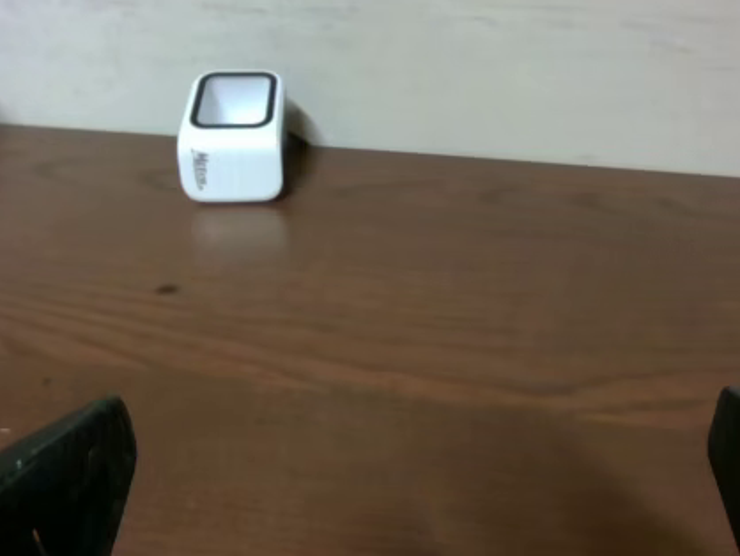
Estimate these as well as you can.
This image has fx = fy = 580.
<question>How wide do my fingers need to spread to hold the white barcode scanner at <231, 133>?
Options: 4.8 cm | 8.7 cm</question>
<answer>8.7 cm</answer>
